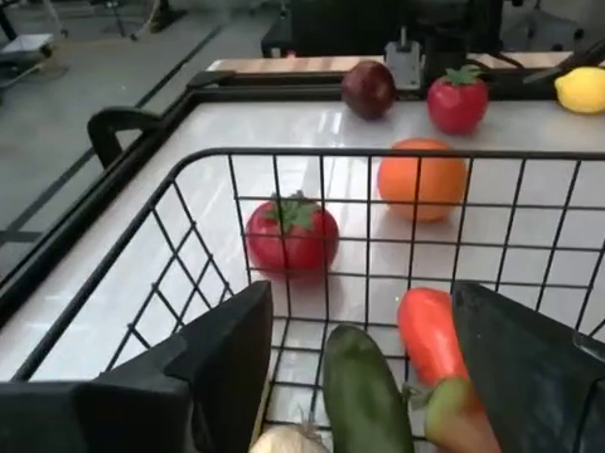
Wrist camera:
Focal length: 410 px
For alignment with the dark red apple, what lateral step should the arm take?
(1) 0.039 m to the left
(2) 0.039 m to the right

2

Quick sanity check: is the orange closer than 0.1 m to the end effector tips?
(1) Yes
(2) No

2

Determine the lateral and vertical displacement of the end effector required to align it with the red tomato at (456, 93) in the end effector's frame.
(1) 0.134 m to the right, 0.044 m up
(2) 0.134 m to the left, 0.044 m down
(3) 0.134 m to the right, 0.044 m down
(4) 0.134 m to the left, 0.044 m up

1

With 0.2 m more along my pointing direction, would I still be short of the dark red apple?
(1) No
(2) Yes

2

